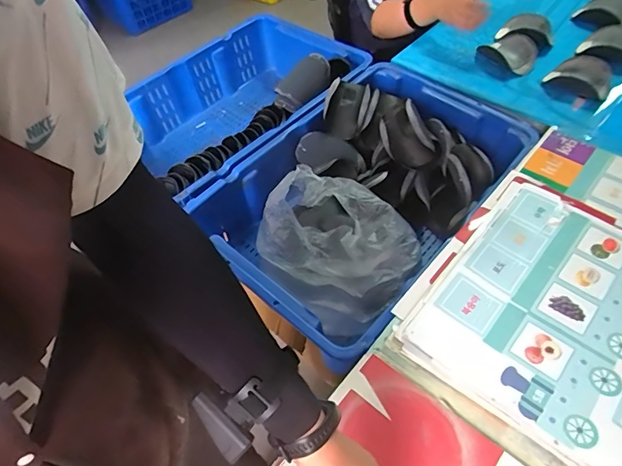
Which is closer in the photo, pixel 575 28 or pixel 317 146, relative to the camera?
pixel 317 146

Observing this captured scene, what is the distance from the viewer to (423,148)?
96.8 centimetres

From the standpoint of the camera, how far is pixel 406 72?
3.692 feet

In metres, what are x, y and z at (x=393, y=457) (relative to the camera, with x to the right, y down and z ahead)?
(0.104, 0.283, 0.559)

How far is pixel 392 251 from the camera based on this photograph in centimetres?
83.5

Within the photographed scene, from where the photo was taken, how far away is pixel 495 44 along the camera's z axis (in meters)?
1.179

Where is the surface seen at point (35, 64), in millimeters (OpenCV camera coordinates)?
(-154, -95, 248)

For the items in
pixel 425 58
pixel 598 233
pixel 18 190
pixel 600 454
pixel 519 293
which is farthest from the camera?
pixel 425 58

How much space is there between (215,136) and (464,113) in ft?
2.269

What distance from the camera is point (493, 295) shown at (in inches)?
27.36

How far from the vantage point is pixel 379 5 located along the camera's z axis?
1257 millimetres

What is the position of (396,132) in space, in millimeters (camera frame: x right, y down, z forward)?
(196, -231, 1017)

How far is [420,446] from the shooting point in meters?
0.562

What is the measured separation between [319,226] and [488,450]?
49.5cm

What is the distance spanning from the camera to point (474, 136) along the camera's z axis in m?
1.045

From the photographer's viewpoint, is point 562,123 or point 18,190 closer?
point 18,190

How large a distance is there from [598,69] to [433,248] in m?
0.587

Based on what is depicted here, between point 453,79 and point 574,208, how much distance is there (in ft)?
1.525

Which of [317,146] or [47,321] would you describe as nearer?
[47,321]

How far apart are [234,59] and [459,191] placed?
2.619ft

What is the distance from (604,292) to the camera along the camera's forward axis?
0.698 meters

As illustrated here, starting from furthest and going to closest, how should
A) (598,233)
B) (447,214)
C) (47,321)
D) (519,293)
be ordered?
(447,214), (598,233), (519,293), (47,321)

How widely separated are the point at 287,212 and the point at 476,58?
0.710 metres
